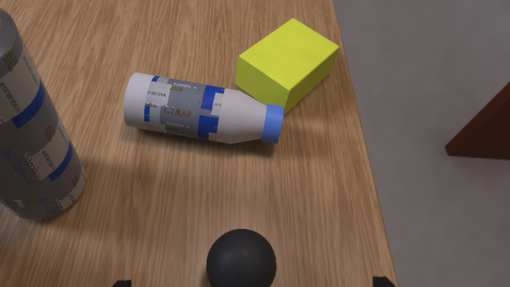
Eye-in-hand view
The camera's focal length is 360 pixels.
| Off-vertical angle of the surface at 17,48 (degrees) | 0 degrees |
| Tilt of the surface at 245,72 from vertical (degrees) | 0 degrees |
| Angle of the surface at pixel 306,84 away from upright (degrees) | 0 degrees |
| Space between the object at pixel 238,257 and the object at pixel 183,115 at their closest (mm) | 73 mm |
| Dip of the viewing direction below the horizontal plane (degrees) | 54 degrees |
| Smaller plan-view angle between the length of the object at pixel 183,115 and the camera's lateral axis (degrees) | 6 degrees |
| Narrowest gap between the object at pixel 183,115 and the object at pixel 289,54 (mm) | 11 mm |
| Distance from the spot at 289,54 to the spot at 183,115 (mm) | 113 mm |
